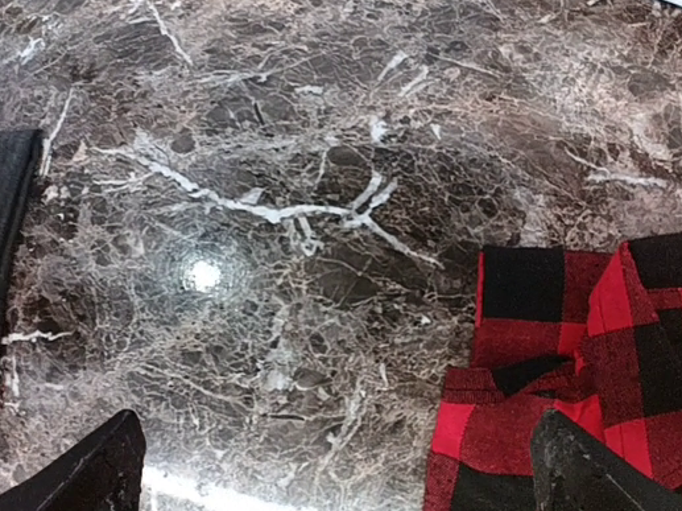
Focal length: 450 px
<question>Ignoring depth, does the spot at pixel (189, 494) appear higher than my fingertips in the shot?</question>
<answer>No.</answer>
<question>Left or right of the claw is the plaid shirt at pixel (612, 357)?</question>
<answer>Right, I think.</answer>
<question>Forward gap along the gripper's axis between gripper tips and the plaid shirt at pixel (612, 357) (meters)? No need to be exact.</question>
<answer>Approximately 0.05 meters.</answer>
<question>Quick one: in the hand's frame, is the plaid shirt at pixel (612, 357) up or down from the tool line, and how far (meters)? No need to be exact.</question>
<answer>Move the gripper 0.03 meters down.</answer>
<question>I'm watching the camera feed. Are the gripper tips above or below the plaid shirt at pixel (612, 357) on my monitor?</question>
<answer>The gripper tips appear below the plaid shirt at pixel (612, 357) in the photo.</answer>
